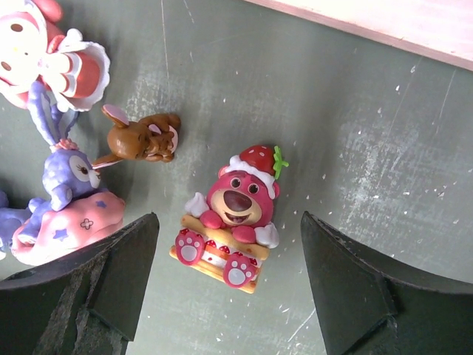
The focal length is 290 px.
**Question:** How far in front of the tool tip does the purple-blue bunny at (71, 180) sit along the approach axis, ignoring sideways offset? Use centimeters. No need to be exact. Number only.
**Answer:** 2

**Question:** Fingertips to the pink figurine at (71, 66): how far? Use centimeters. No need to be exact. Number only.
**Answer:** 11

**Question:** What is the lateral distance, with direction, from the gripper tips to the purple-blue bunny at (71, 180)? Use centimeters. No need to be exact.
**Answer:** left: 8

